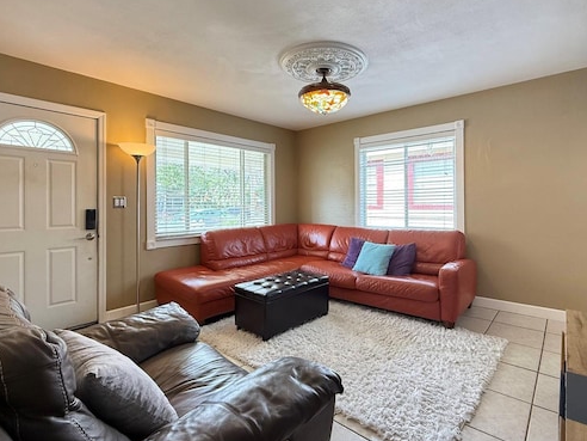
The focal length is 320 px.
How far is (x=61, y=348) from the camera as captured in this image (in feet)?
2.94

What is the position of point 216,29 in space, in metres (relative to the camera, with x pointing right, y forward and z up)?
(-0.56, 2.34, 1.42)

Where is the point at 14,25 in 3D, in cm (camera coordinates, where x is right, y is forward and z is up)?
(-200, 243, 142)

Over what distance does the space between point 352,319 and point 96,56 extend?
3413 mm

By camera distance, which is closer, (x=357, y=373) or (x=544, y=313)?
(x=357, y=373)

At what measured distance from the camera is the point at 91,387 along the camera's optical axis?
3.40ft

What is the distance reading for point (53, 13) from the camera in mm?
2240

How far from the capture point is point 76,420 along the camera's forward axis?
0.89 meters

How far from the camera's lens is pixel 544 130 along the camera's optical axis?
119 inches

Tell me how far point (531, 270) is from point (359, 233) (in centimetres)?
200

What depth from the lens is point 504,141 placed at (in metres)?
3.31

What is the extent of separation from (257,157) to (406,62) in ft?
9.23

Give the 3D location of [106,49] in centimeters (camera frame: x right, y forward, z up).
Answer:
(-154, 274, 143)

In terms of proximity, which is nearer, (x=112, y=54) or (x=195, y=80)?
(x=112, y=54)

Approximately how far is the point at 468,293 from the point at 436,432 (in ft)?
6.31

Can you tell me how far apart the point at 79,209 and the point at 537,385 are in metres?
4.18

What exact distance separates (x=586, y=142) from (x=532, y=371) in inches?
87.4

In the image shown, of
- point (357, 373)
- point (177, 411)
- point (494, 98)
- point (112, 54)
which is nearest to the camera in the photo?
point (177, 411)

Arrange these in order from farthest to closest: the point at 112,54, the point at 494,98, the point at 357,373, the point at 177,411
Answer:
the point at 494,98
the point at 112,54
the point at 357,373
the point at 177,411

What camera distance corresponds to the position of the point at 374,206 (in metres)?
4.59

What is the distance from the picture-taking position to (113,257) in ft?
11.9

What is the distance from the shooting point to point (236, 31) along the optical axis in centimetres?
236

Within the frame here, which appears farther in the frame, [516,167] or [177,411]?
[516,167]
